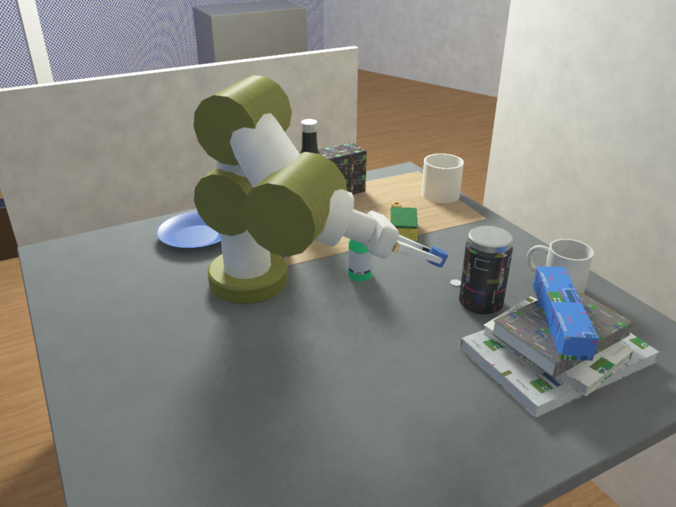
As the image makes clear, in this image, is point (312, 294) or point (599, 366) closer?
point (599, 366)

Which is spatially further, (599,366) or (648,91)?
(648,91)

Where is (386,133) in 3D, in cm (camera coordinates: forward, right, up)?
(416.4, 32.5, 80.8)

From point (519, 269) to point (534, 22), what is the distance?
2.306 feet

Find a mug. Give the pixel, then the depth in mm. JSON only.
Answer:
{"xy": [442, 179], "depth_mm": 1398}

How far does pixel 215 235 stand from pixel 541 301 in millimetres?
668

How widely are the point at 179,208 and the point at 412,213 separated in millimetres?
732

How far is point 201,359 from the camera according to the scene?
959 millimetres

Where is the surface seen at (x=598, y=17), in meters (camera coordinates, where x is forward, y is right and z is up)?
(1.362, 0.574, 0.520)

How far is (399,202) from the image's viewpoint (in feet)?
4.618

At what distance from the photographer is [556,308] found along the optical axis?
2.942 ft

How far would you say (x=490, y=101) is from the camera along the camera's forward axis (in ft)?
15.725

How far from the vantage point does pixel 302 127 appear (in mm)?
1211

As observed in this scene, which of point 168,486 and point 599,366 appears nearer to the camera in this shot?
point 168,486

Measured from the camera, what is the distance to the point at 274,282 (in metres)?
1.085

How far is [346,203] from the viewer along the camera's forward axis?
86.7 cm

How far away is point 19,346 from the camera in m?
2.242

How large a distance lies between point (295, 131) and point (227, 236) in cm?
80.6

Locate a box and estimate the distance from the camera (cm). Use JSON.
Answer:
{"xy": [565, 314], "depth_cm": 88.5}
